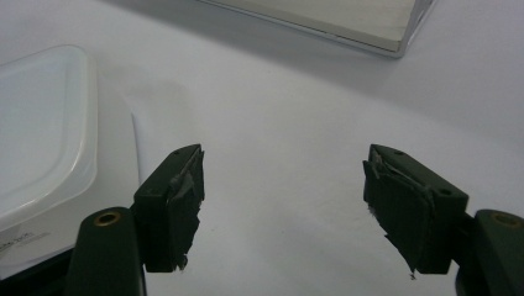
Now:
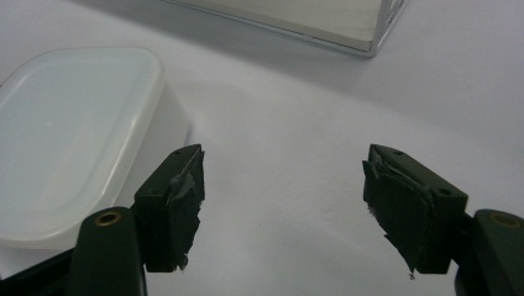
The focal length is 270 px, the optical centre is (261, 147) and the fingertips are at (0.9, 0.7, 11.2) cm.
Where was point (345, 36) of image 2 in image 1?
[372, 35]
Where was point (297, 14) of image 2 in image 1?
[320, 11]
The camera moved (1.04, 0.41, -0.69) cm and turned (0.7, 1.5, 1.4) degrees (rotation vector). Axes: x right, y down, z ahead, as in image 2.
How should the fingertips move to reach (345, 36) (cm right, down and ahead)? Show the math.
Match in image 1: (372, 35)
Lens distortion: small
With the camera's turn undone = (372, 35) rotated by (-0.7, -1.5, -1.4) degrees = (361, 37)
Shift in x = 361 - 345 = 16 px
Pixels from centre = 361 - 261 = 100 px
Depth = (focal length * move right - pixels from centre * move ahead) / shift = (270 * 1.04 - 100 * (-0.69)) / 16 = (280.8 - (-69)) / 16 = 349.8 / 16 = 21.9 cm
Right of the camera = (x - centre x) * depth / focal length = (345 - 261) * 21.9 / 270 = 6.8 cm
Down from the camera = (y - centre y) * depth / focal length = (36 - 147) * 21.9 / 270 = -9.0 cm
Offset = (right, down, depth) - fingertips = (6.8, -9.0, 21.9) - (0.9, 0.7, 11.2) = (5.9, -9.7, 10.7) cm
Between the fingers? no
